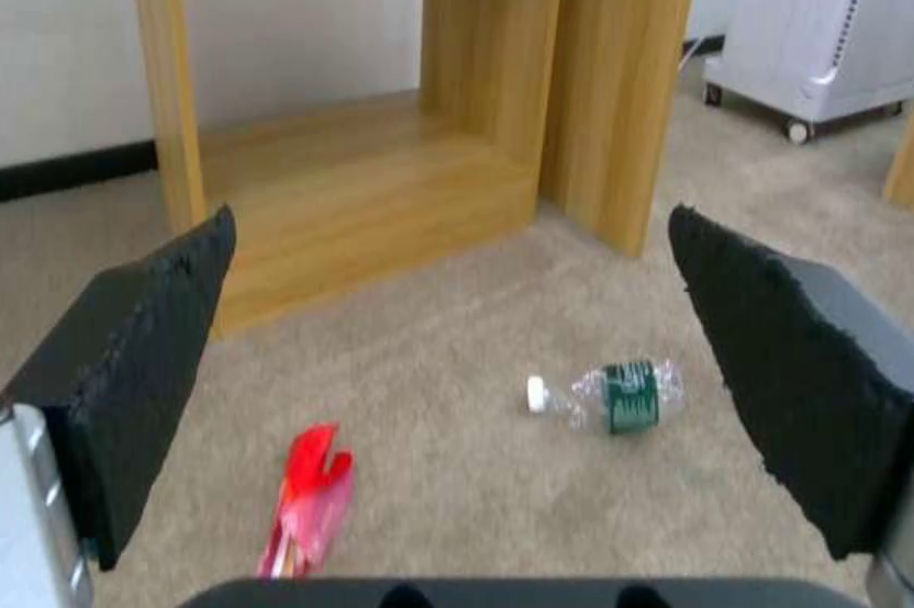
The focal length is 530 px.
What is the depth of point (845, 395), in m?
0.076
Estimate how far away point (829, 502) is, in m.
0.079
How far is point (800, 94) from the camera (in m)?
1.303
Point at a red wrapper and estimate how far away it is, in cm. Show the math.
Pixel: (311, 499)
Edges: (279, 495), (348, 512)
Apparent size = sqrt((348 - 279)^2 + (512 - 495)^2) = 71 px
Physical size ≈ 6.9 cm
Depth = focal length * physical size / apparent size = 530 * 6.9 / 71 = 51.5 cm
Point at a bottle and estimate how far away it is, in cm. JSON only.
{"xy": [614, 394], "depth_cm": 58.5}
